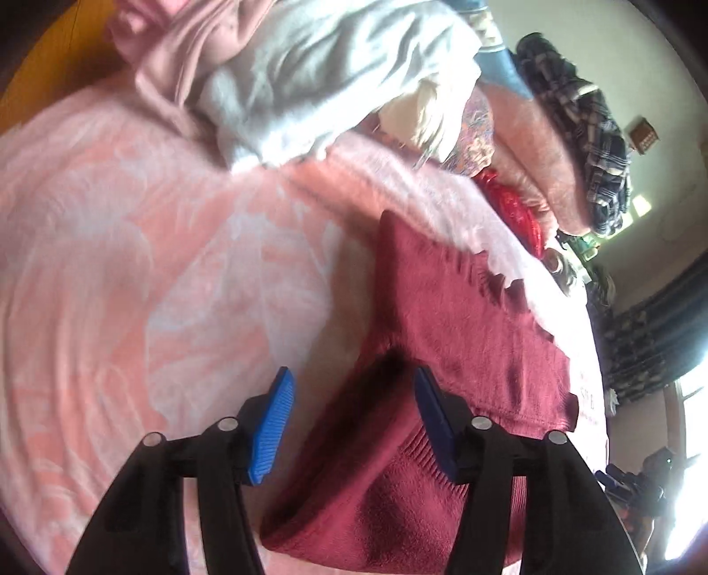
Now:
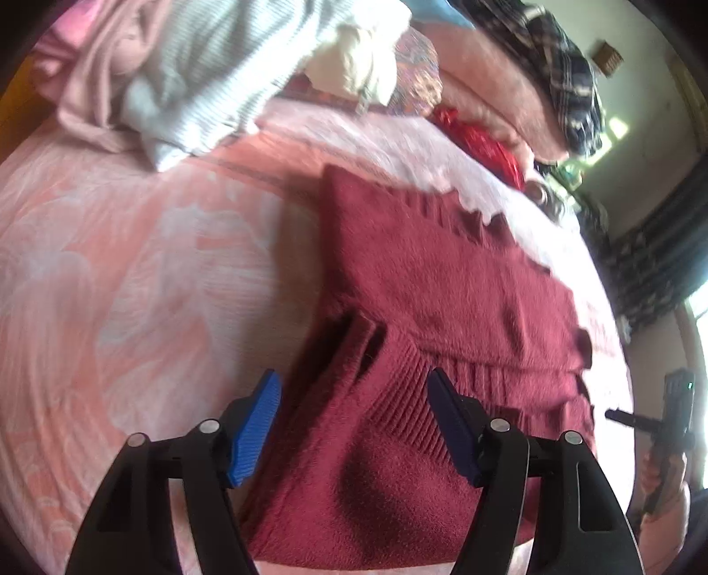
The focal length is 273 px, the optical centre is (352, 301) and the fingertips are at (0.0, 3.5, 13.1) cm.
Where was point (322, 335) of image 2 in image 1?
[365, 364]
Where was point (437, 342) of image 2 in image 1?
[455, 386]
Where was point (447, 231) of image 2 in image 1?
[475, 290]
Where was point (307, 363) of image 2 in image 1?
[353, 386]
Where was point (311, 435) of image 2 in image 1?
[348, 448]
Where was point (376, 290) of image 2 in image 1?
[416, 334]
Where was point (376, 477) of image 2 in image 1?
[394, 489]
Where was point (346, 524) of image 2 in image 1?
[361, 528]
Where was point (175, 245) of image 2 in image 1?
[241, 250]
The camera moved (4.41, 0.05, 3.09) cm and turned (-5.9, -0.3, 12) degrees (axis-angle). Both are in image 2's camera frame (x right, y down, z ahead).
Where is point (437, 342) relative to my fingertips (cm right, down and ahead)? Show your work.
Same point in image 1: (455, 386)
Lens distortion: too large to triangulate
Depth ≈ 22.1 cm
Right of the camera ≈ 7.1 cm
Down from the camera ≈ 3.4 cm
Offset = (right, down, depth) - fingertips = (7.1, 3.4, 22.1) - (0.0, 3.5, 13.1) = (7.1, -0.1, 9.0) cm
Between the fingers? no
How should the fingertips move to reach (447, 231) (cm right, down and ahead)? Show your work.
Same point in image 1: (475, 290)
Lens distortion: too large to triangulate
Depth ≈ 30.1 cm
Right of the camera ≈ 11.2 cm
Down from the camera ≈ -8.3 cm
Offset = (right, down, depth) - fingertips = (11.2, -8.3, 30.1) - (0.0, 3.5, 13.1) = (11.2, -11.8, 17.0) cm
Between the fingers? no
